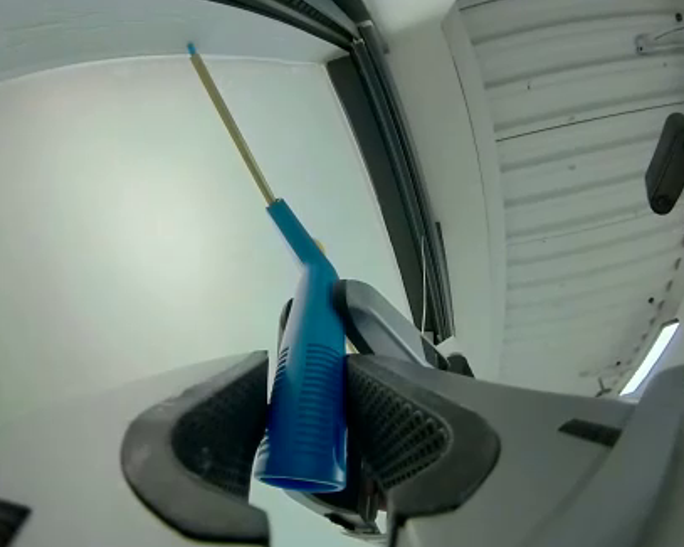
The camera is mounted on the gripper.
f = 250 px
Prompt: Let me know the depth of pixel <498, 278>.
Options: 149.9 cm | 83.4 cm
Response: 149.9 cm

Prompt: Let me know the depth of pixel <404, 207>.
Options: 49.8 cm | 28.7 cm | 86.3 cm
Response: 49.8 cm

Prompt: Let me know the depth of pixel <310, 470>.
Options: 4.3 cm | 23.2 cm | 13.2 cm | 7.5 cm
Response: 7.5 cm

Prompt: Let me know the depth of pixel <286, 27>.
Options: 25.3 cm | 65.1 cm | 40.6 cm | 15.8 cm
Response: 15.8 cm

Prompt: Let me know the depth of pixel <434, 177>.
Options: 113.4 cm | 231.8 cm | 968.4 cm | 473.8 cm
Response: 113.4 cm

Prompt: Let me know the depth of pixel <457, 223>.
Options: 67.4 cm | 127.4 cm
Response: 127.4 cm

